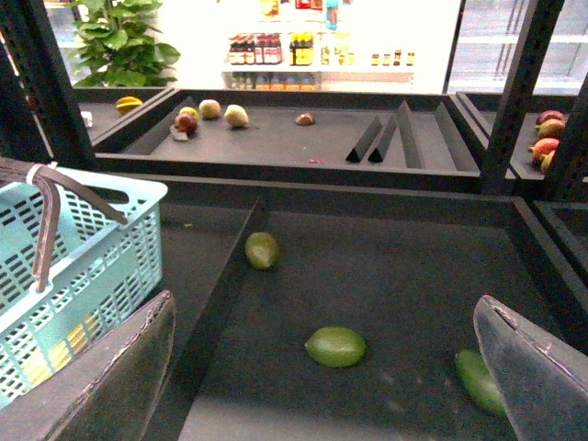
The surface at (181, 356) has a depth from the camera of 49.6 cm.
The surface at (469, 130) has a depth from the camera of 115.6 cm.
The surface at (25, 70) has a depth from the camera of 82.7 cm.
The surface at (439, 142) has a depth from the camera of 124.0 cm.
The surface at (4, 349) has a depth from the camera of 36.6 cm.
The surface at (16, 209) has a depth from the camera of 60.2 cm.
The photo places the surface at (535, 298) at a depth of 64.7 cm.
